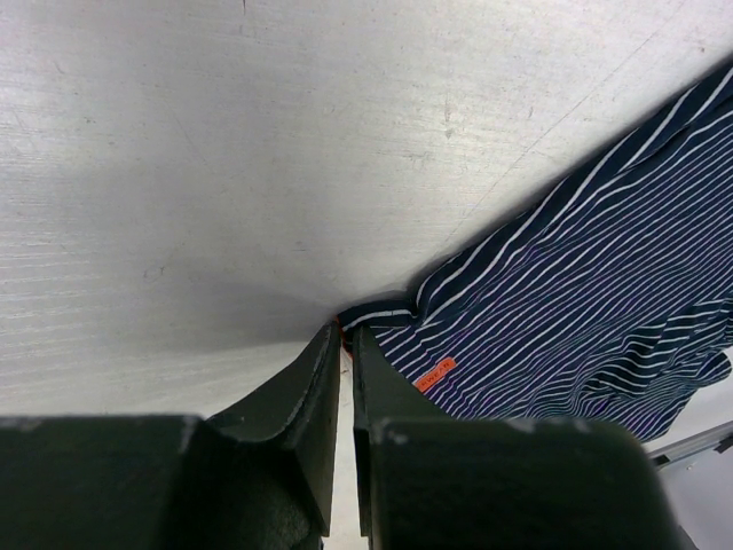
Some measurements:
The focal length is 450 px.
[request] If a cover slid in from the right edge of the image, would the small orange tag located at x=435, y=374 be hidden before or after the underwear located at x=573, y=276?
[reply] After.
[request] If this photo were flipped top to bottom, which half would the underwear located at x=573, y=276 appear in, right or left?
[reply] Right.
[request] Rejecting the object shown higher in the frame, which of the small orange tag located at x=435, y=374 or the underwear located at x=573, y=276 would be chosen?
[reply] The small orange tag.
